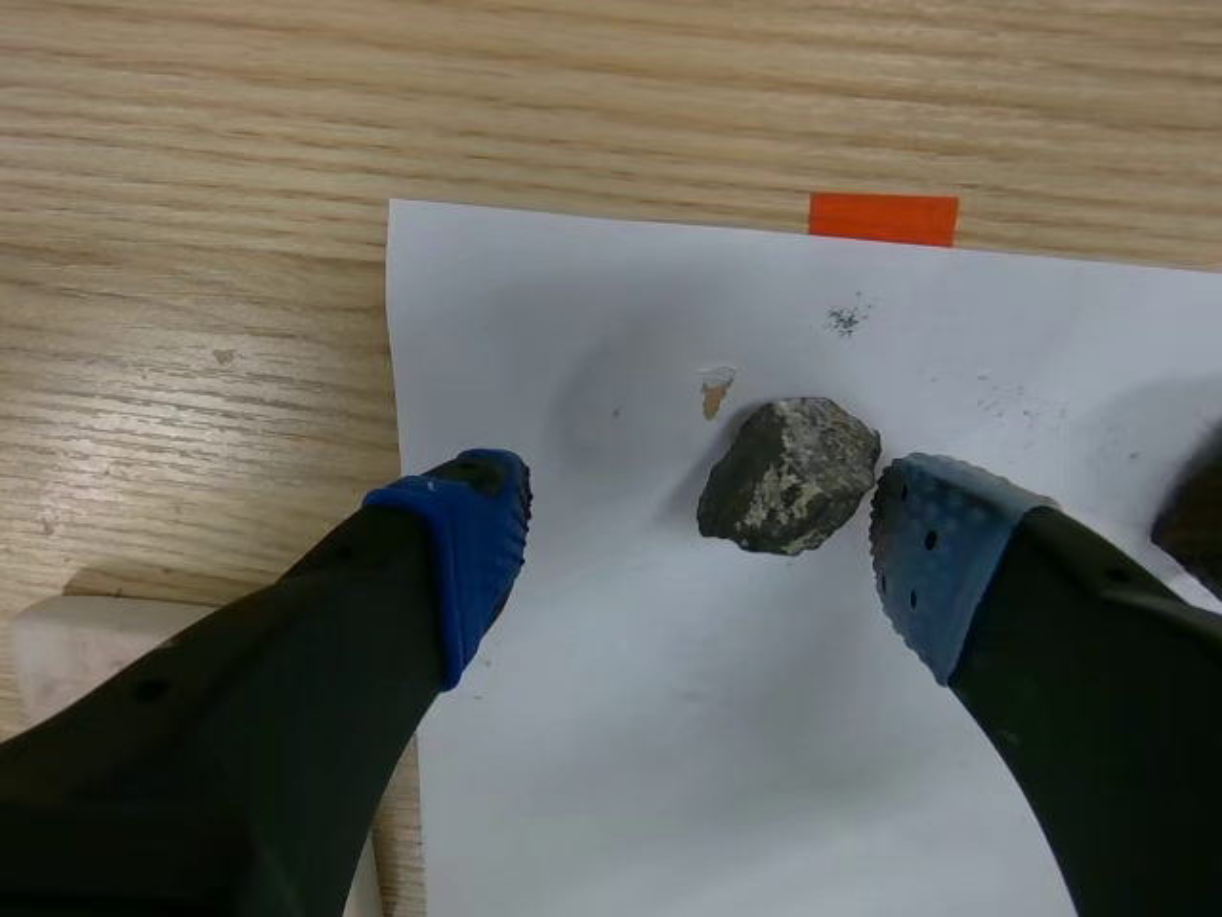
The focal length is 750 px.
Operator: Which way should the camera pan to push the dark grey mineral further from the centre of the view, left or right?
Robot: left
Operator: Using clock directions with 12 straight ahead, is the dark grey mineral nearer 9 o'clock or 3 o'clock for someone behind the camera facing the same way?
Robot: 3 o'clock
